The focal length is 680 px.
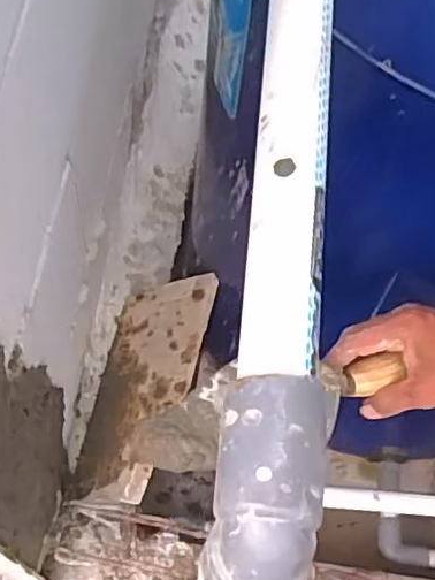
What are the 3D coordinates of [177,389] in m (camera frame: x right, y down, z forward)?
(-0.051, 0.128, 0.856)

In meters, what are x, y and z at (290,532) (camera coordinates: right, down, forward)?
(0.021, 0.071, 0.193)

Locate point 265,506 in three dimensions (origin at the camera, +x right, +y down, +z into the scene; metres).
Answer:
(0.014, 0.063, 0.192)

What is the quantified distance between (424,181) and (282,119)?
0.467 meters

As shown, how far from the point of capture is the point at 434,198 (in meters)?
0.710

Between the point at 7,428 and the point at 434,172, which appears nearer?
the point at 7,428

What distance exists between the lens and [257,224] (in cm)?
25.2

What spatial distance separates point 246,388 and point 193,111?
110.6 centimetres

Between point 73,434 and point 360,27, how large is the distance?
1.998 feet

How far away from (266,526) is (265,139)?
0.144m

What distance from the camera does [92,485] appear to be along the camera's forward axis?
83.4 centimetres

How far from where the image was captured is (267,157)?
26.0 cm

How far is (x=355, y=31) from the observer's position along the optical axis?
0.524 meters

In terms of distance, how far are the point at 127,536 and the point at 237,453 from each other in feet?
2.453

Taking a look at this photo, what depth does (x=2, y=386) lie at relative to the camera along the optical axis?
54.4cm

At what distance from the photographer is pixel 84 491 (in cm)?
83.5

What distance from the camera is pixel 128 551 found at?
0.871m

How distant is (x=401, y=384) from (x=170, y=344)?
1.333ft

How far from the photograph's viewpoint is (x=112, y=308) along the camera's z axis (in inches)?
39.66
